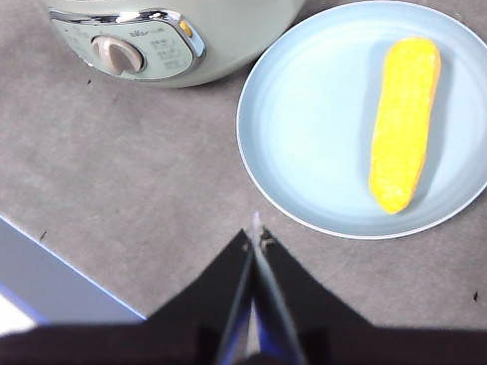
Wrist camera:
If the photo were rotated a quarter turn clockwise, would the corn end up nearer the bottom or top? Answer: bottom
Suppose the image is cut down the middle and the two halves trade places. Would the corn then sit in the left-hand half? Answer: yes
